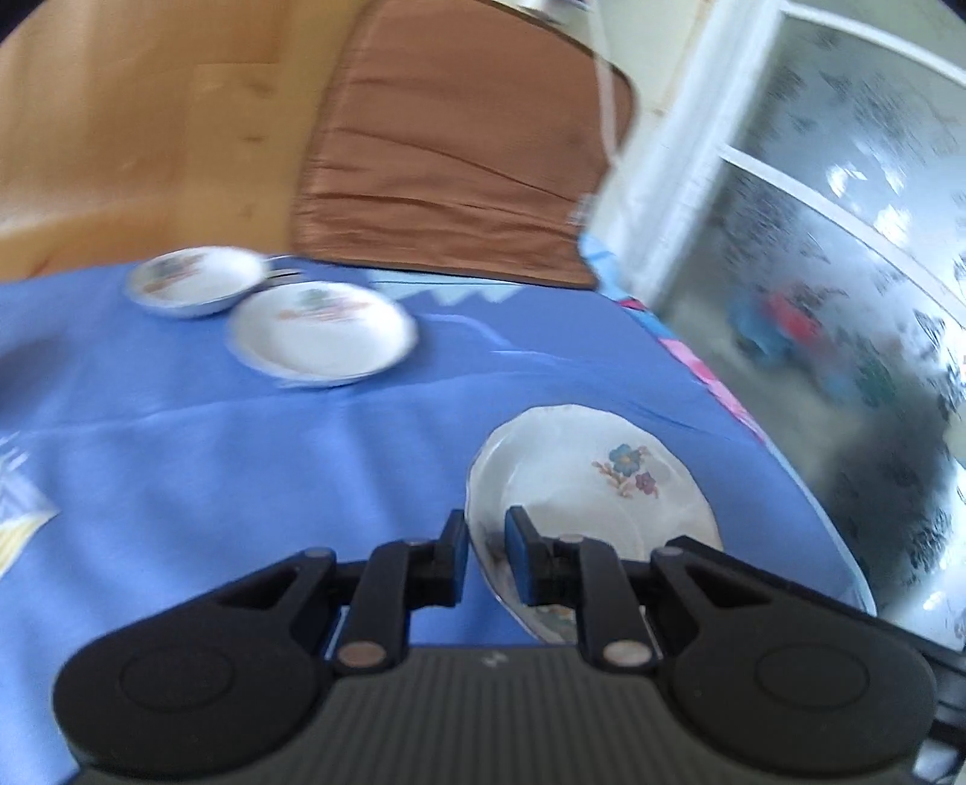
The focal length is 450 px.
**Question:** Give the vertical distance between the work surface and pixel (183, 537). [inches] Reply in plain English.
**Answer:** Its height is 0.0 inches.

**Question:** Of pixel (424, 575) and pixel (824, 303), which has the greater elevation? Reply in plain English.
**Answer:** Pixel (824, 303) is higher.

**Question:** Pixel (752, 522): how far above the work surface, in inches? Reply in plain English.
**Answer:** It's 0.0 inches up.

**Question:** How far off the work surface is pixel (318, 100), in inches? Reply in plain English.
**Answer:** Its height is 5.5 inches.

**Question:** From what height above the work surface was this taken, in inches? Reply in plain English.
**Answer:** It's 6.8 inches up.

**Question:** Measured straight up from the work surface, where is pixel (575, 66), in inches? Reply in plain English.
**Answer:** Its height is 9.8 inches.

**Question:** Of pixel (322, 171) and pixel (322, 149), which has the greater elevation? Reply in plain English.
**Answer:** Pixel (322, 149) is higher.

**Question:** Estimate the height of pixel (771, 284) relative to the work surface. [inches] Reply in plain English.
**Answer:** It's 3.9 inches up.

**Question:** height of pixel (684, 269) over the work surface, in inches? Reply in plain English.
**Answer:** Its height is 1.6 inches.

